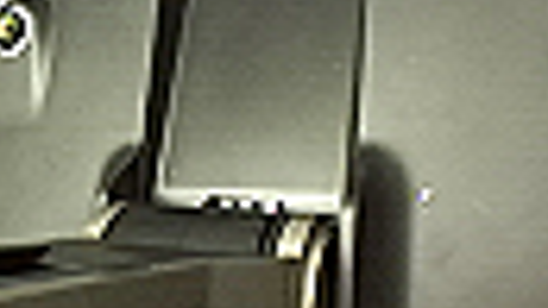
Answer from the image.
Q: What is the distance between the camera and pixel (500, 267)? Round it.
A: 15in from the camera.
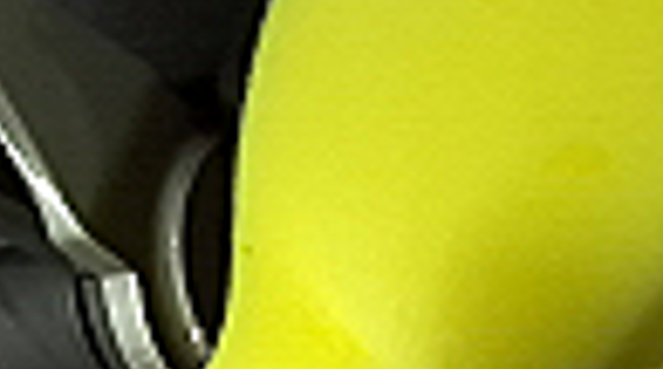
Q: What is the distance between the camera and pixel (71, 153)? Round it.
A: 8in from the camera.
